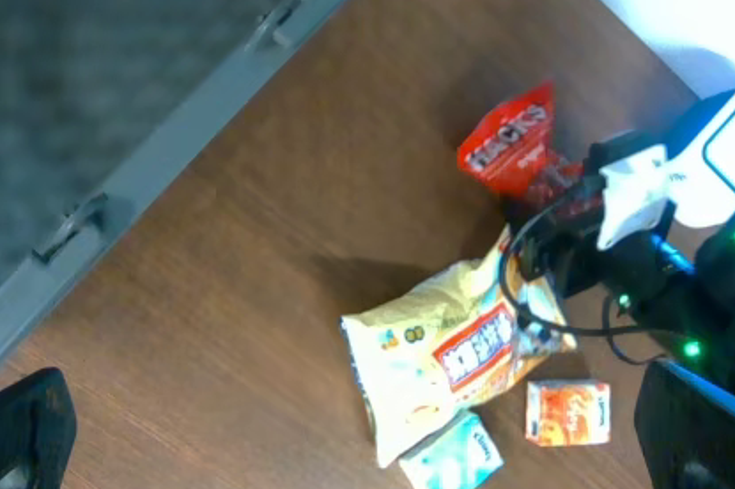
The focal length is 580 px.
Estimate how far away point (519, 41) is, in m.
0.578
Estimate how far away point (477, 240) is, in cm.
53.6
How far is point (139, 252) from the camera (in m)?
0.449
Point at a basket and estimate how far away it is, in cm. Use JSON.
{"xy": [48, 18], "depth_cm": 42.4}
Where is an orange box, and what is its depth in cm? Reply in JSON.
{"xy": [567, 404], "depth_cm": 52.4}
